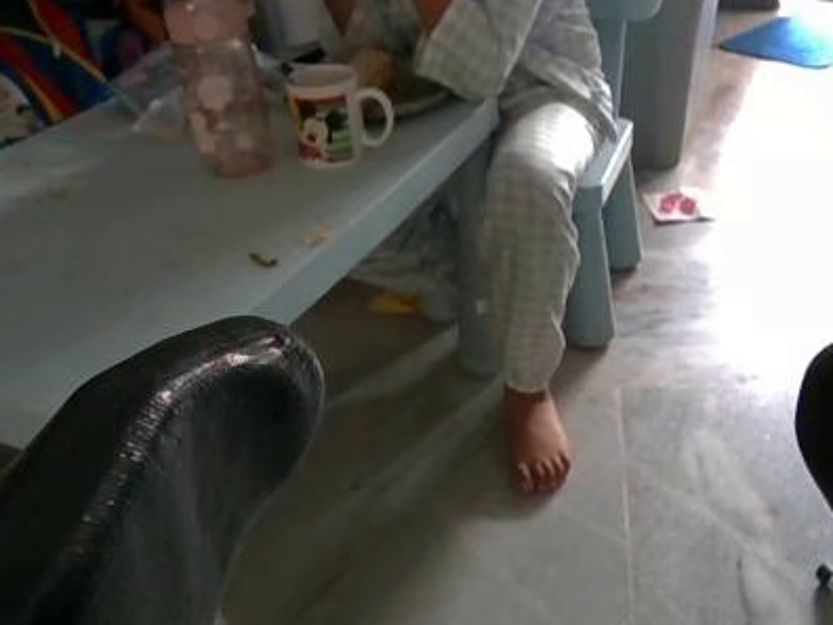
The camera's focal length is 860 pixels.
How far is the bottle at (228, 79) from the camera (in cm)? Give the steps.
Real size ≈ 7.9 cm
Edges: (184, 87), (259, 74)
Size in the image = √((259 - 184)² + (87 - 74)²) = 76 px
Distance from the camera = focal length × real size / size in the image = 860 × 7.9 / 76 = 89.4 cm
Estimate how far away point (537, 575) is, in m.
1.08
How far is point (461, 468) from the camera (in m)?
1.24
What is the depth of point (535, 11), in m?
1.08
